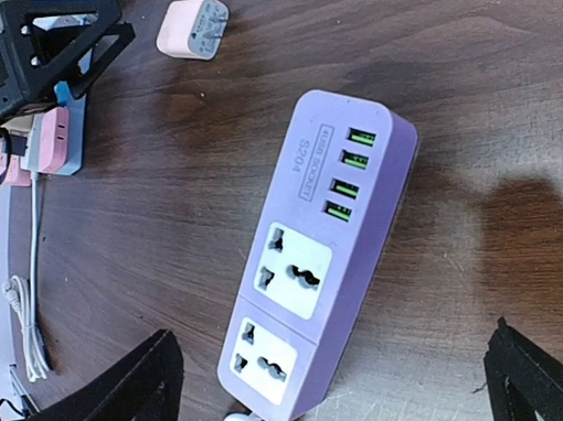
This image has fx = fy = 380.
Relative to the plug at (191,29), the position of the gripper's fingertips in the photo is lower.
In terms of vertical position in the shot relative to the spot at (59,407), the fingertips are further up.
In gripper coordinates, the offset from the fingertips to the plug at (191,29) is 9.4 cm to the left, 7.3 cm up and 18.1 cm forward.
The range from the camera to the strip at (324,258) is 14.8 cm.
